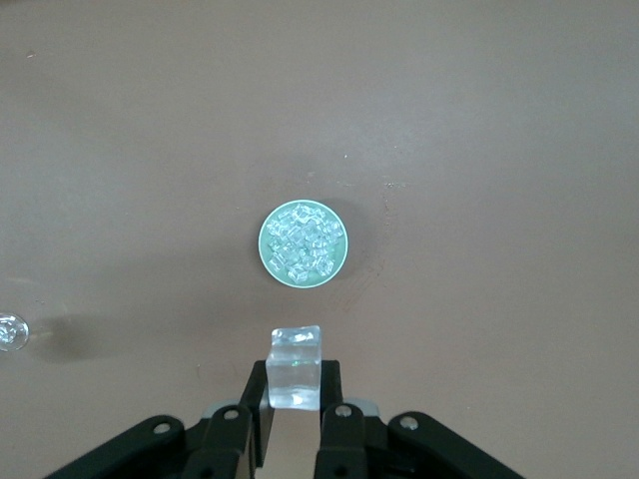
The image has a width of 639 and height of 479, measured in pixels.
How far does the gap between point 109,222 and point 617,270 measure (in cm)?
84.3

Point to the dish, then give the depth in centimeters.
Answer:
(304, 245), 59.3 centimeters

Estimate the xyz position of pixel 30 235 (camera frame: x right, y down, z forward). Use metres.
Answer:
(-0.483, -0.010, 0.635)

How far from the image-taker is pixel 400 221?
0.625 meters

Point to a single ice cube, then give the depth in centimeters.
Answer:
(296, 363), 14.6 centimeters

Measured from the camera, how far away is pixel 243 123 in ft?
1.988

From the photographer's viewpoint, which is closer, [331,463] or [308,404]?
[331,463]

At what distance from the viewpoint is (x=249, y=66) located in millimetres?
593

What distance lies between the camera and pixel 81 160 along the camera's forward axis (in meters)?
0.616

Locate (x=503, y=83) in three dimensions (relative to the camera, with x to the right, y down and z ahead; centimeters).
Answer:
(28.2, -24.4, 59.3)

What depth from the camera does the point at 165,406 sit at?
2.223 ft

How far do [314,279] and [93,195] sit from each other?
38.5cm

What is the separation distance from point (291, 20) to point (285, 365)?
582 mm

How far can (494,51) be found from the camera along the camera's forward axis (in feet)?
1.924

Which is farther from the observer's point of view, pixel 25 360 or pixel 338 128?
pixel 25 360

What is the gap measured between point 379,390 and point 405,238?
0.271 metres

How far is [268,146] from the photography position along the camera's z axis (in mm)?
611

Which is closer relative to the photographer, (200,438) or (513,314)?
(200,438)

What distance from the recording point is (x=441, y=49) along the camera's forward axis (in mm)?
587
